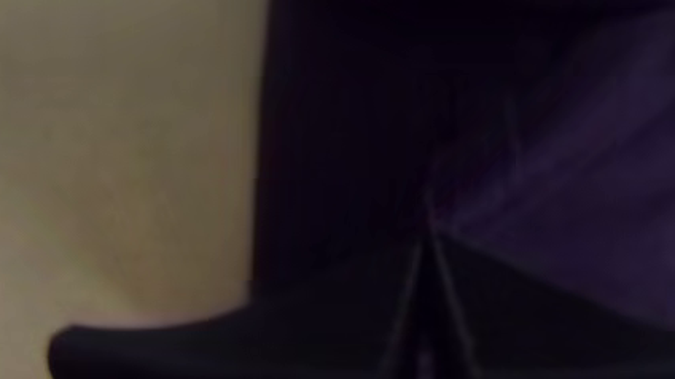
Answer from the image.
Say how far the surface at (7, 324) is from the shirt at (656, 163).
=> 253 millimetres
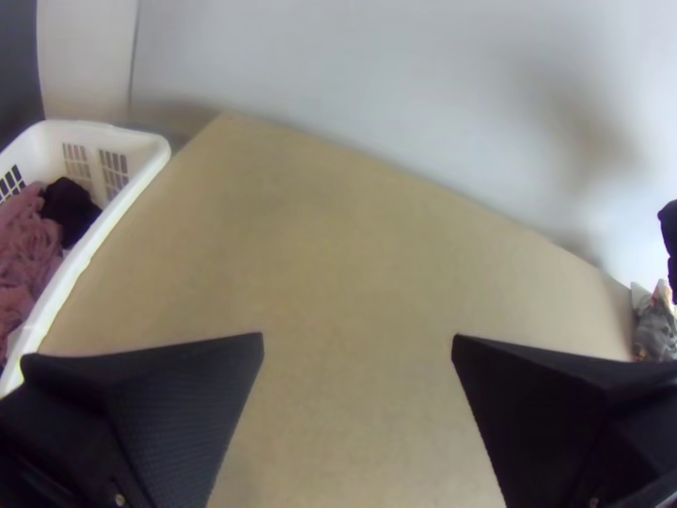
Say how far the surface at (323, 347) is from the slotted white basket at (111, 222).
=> 288 millimetres
